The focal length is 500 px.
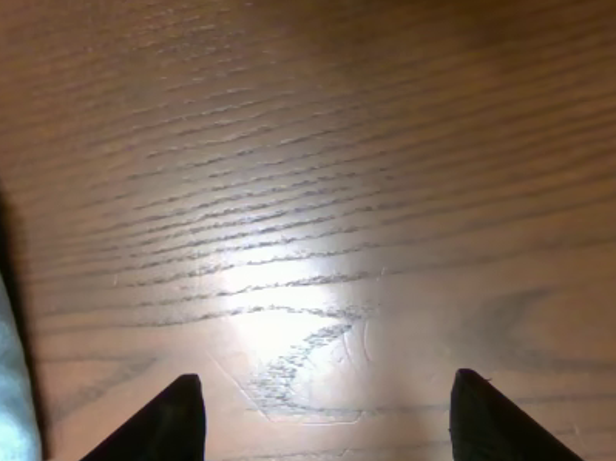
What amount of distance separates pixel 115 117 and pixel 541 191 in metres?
0.154

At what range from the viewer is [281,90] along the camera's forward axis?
0.559ft

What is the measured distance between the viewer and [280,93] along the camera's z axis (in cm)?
17.1

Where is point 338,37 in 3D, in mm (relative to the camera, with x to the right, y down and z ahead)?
(10, -63, 162)

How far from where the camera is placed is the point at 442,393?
214 mm

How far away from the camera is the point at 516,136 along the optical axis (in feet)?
0.559

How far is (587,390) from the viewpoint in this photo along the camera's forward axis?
0.209 meters

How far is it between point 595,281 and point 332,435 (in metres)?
0.130

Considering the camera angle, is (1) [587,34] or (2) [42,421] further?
(2) [42,421]

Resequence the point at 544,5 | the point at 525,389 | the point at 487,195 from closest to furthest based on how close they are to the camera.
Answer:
the point at 544,5
the point at 487,195
the point at 525,389

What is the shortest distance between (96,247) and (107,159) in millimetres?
37

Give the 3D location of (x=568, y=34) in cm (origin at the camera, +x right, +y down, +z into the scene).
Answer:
(8.4, -6.3, 15.7)

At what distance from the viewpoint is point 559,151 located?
0.562ft

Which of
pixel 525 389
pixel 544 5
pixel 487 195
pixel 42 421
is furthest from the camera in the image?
pixel 42 421

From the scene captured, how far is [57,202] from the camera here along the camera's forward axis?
0.631ft

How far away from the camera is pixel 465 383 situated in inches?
3.40

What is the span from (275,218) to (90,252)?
0.075m

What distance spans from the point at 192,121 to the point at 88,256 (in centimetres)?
7.1

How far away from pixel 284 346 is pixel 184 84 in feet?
0.363

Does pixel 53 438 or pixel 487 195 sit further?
pixel 53 438

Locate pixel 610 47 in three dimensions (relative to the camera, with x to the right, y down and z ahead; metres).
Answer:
(0.098, -0.059, 0.157)

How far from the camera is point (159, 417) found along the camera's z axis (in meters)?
0.075

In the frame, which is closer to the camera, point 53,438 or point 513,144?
point 513,144
